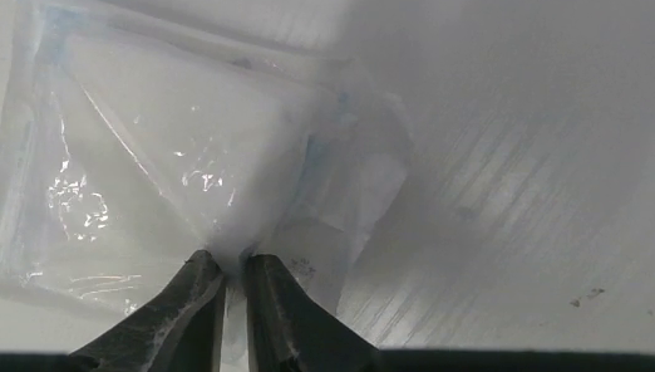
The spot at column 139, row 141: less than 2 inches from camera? No
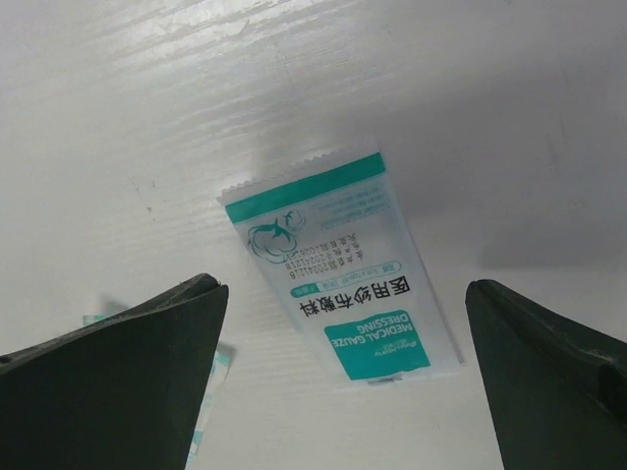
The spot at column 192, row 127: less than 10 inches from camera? Yes
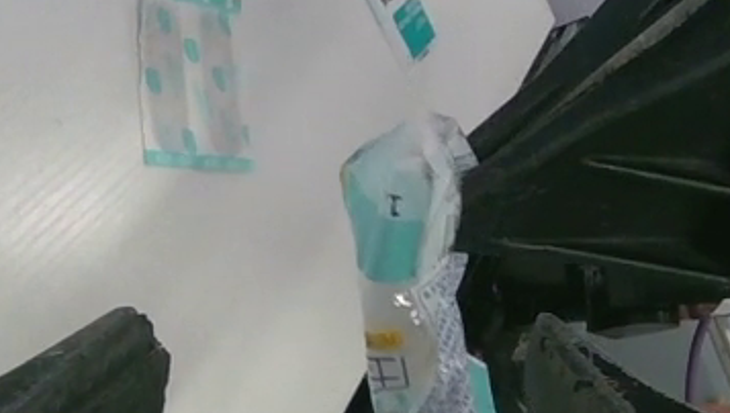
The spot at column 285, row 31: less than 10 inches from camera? No
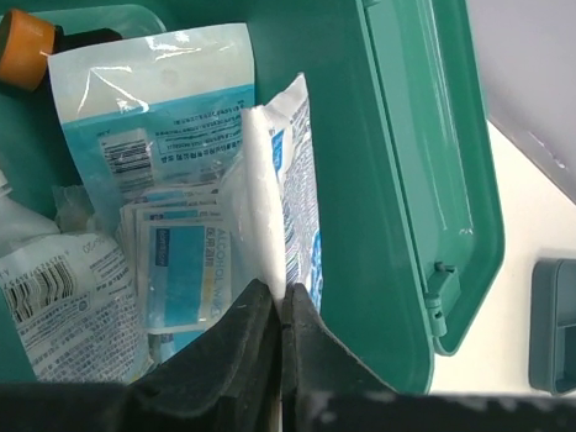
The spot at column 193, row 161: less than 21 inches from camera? Yes
